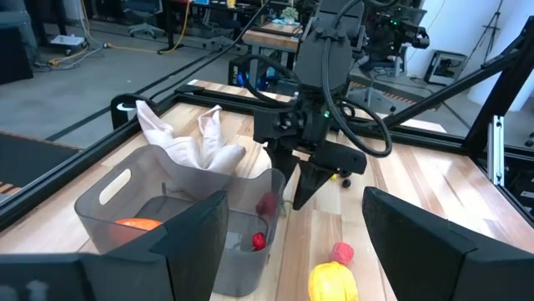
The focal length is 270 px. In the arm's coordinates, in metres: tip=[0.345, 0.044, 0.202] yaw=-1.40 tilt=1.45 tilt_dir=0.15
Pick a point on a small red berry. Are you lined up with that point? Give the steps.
Small red berry: at (259, 241)
Going straight down, the gripper lands: below the image
Offset right in the image: about 0.002 m
Offset up in the image: about 0.152 m
Image right, in the arm's axes = (cos(yaw), sin(yaw)) = (cos(-1.40), sin(-1.40)) = (0.170, -0.985)
Image up, in the arm's axes = (-sin(yaw), cos(yaw)) = (0.985, 0.170)
Move = offset right * image right + offset up * image up = 0.002 * (0.170, -0.985) + 0.152 * (0.985, 0.170) = (0.150, 0.024) m
Goal = tip + move = (0.345, 0.044) + (0.150, 0.024) = (0.495, 0.068) m
Length of the move = sqrt(0.150^2 + 0.024^2) = 0.152 m
Lined up (within 0.02 m)? 0.152 >= 0.02, so no
